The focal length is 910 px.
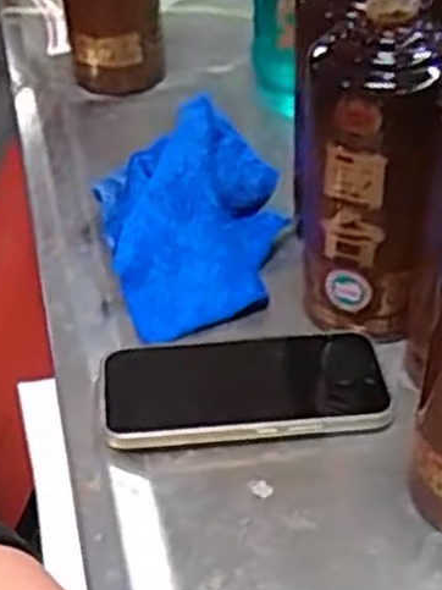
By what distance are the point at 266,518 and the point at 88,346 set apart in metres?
0.168

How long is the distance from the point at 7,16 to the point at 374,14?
56.5cm

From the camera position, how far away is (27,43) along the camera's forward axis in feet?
3.110

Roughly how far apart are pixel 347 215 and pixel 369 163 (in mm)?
39

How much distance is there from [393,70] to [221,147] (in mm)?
208

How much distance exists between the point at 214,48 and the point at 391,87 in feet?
1.444

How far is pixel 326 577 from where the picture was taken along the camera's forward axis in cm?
41.9

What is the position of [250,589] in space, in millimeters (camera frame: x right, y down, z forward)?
(14, 138, 415)

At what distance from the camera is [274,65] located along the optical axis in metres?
0.794

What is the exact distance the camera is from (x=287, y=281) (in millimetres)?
615

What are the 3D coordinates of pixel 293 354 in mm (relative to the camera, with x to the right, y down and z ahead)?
(47, 39, 588)

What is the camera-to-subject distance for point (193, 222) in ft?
1.994

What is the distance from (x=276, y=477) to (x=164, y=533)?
0.069 metres

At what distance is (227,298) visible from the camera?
58.3 centimetres

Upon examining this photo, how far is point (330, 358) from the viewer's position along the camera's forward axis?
57.8cm

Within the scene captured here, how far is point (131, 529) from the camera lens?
17.52 inches

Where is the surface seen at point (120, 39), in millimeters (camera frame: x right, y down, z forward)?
(-82, -203, 778)

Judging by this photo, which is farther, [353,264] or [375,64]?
[353,264]

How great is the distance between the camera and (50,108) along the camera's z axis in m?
0.816
